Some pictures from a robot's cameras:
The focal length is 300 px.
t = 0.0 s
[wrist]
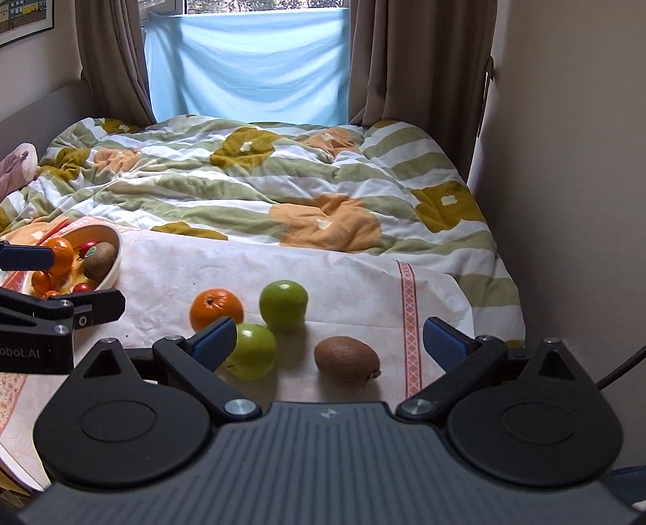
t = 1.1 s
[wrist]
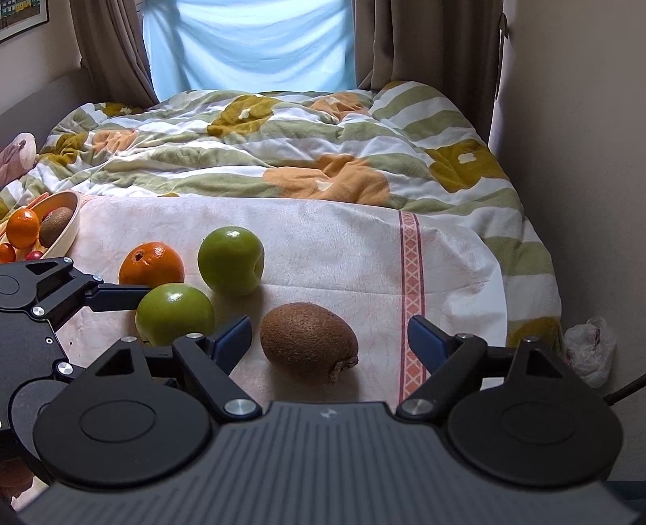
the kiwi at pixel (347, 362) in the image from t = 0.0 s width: 5.9 centimetres
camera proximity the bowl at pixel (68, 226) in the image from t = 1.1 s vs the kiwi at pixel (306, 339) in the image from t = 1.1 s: the kiwi
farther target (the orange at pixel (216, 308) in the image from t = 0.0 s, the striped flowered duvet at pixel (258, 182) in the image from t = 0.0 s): the striped flowered duvet
